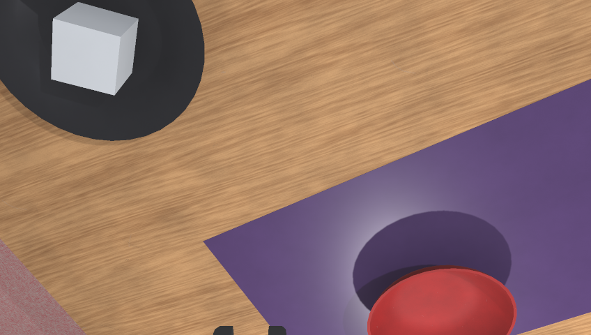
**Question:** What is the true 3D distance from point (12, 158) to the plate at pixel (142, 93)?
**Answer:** 146 mm.

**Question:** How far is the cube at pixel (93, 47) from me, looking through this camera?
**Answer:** 346 mm.

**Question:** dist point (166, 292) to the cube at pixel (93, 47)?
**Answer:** 288 mm.

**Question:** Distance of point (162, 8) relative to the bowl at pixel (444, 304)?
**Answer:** 405 mm.

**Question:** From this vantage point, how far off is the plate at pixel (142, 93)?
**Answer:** 409 mm.

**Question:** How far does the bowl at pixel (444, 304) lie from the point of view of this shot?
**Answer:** 538 mm.

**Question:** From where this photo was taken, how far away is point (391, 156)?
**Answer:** 447 mm.

